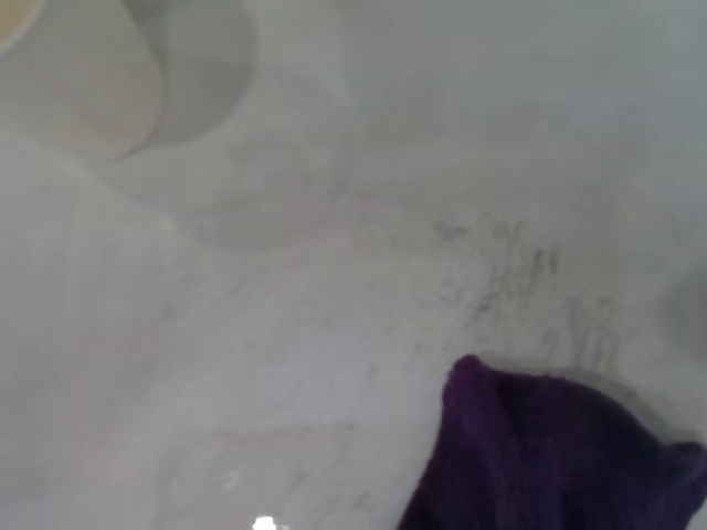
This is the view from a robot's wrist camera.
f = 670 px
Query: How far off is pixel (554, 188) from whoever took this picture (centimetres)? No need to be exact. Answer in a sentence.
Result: The range from the camera to pixel (554, 188) is 22 cm.
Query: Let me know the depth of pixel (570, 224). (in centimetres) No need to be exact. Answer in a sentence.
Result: Along the camera's viewing axis, pixel (570, 224) is 22 cm out.
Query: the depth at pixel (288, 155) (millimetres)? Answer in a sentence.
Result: From the viewpoint of this photo, pixel (288, 155) is 229 mm away.
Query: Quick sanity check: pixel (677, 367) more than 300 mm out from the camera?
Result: No.
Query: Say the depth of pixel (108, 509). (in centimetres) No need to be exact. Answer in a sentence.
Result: The range from the camera to pixel (108, 509) is 22 cm.
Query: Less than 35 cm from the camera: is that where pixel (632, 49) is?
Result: Yes.
